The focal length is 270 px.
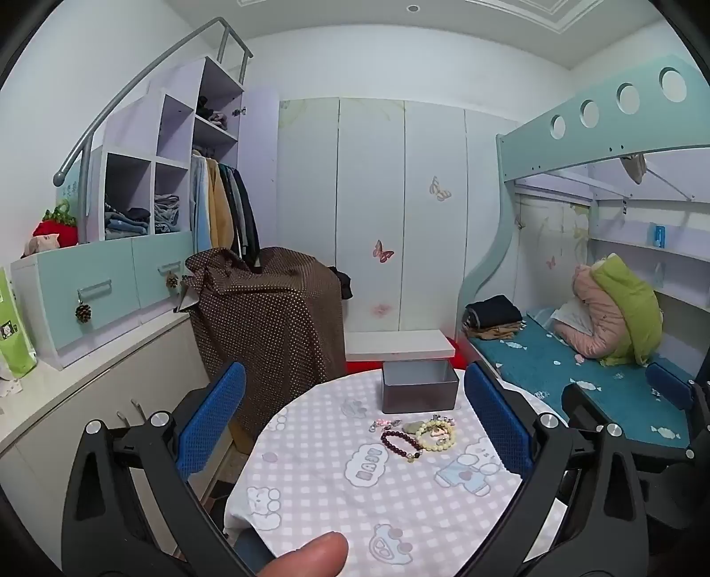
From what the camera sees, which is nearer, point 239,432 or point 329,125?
point 239,432

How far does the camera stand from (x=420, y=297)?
1631 mm

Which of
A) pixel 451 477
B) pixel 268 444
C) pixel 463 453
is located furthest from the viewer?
pixel 268 444

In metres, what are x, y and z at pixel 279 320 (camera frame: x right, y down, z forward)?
(-0.248, 0.113, 0.866)

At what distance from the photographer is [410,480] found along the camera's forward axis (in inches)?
12.26

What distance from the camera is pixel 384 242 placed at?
5.135 ft

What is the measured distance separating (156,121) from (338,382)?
1077mm

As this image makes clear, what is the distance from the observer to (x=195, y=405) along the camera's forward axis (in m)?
0.07

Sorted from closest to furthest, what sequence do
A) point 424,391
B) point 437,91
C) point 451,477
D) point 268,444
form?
point 451,477 < point 268,444 < point 424,391 < point 437,91

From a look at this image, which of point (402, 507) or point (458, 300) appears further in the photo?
point (458, 300)

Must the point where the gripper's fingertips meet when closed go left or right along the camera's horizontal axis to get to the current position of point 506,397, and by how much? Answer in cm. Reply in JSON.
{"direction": "right", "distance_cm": 5.2}

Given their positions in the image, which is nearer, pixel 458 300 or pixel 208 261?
pixel 208 261

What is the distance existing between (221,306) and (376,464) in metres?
0.76

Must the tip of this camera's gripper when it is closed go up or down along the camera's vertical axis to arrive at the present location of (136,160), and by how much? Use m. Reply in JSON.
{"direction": "up", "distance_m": 0.463}

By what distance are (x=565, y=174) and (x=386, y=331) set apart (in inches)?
55.74

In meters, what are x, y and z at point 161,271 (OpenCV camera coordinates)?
(-0.691, -0.051, 0.792)

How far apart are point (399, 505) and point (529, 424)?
1.048ft

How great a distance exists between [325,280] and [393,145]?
3.046 feet

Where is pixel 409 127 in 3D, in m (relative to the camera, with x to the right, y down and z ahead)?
(0.321, -0.946, 1.410)

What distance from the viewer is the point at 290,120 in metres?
1.40

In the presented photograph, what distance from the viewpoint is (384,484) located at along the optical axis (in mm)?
307

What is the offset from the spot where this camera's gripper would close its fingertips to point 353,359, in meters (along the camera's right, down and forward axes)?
(-0.010, 0.349, 1.253)

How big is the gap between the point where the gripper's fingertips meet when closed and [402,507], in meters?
0.29

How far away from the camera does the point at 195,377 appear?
0.85 metres

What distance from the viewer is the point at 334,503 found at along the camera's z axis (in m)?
0.27

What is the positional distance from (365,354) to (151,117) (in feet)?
4.78

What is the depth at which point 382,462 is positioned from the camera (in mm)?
351
